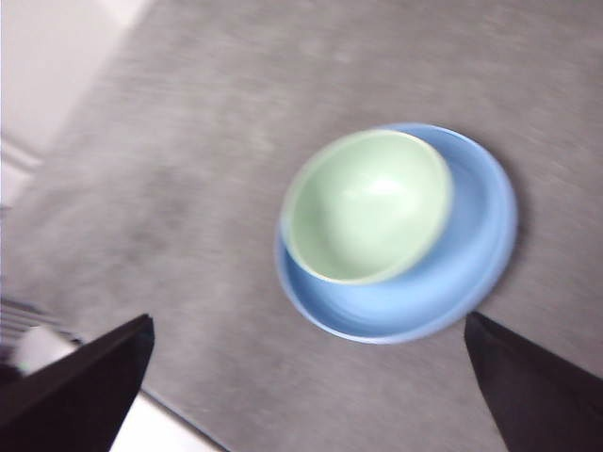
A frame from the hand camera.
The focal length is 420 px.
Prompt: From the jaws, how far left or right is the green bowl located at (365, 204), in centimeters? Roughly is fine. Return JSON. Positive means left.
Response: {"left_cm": -5}

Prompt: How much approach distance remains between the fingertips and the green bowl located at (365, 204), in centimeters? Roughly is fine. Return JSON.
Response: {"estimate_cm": 27}

